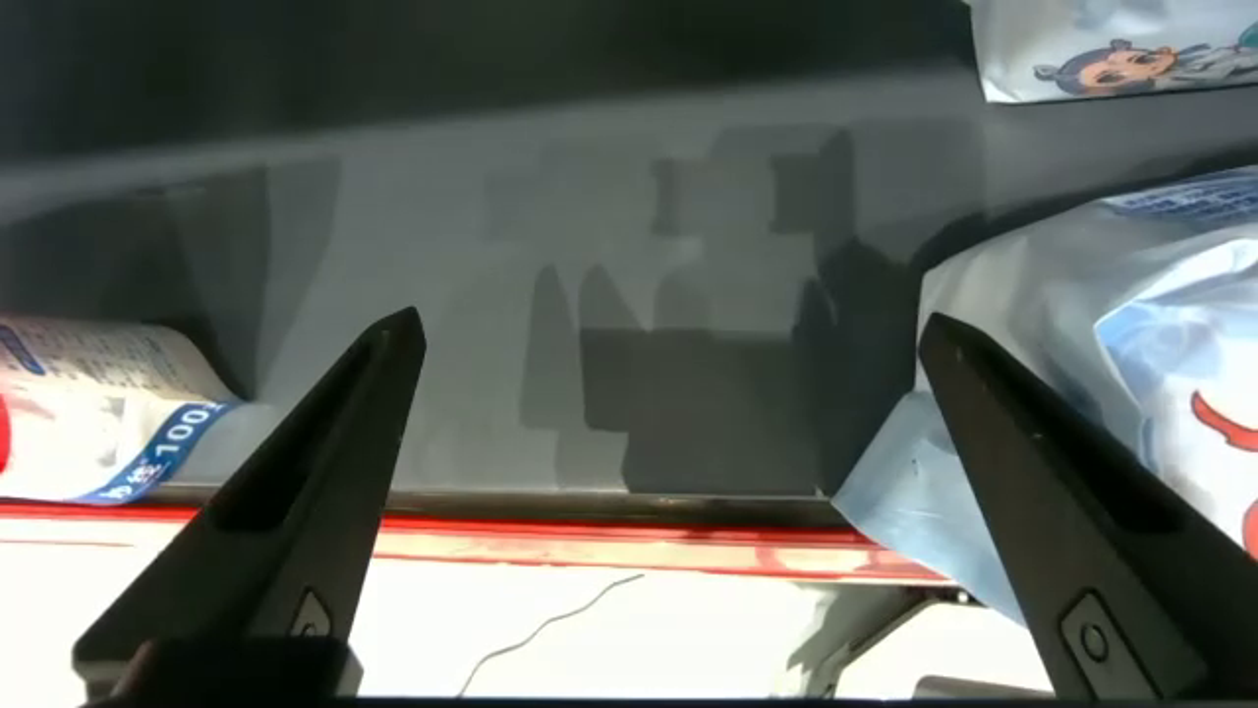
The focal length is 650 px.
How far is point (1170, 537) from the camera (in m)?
0.076
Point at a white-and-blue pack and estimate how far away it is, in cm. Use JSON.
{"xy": [99, 394], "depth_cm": 18.3}
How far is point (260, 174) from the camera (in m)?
0.239
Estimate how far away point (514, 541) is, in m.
0.204
